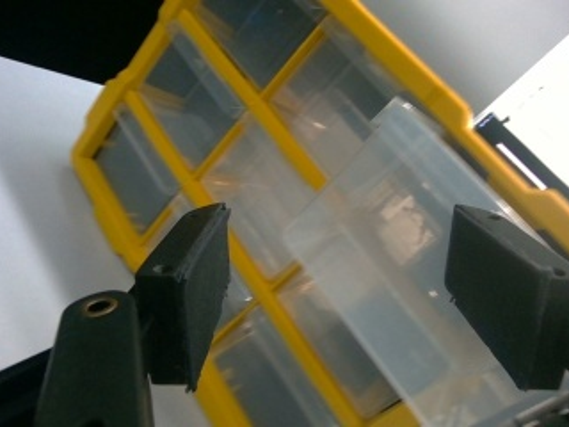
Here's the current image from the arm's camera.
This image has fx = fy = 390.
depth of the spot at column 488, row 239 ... 8.3 centimeters
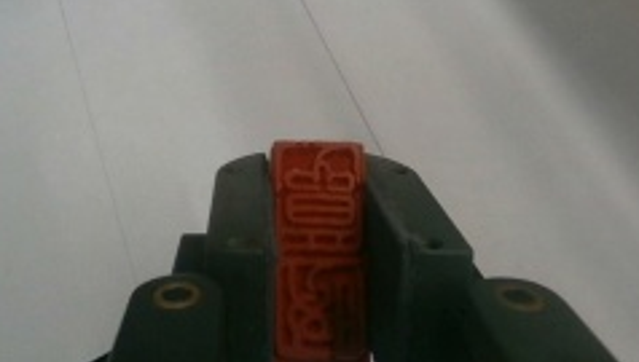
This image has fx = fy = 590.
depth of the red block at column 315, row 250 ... 9.5 centimeters
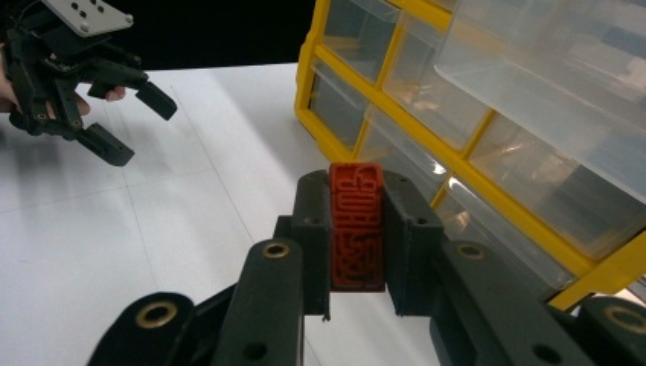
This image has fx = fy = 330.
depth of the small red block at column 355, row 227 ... 9.6 centimeters
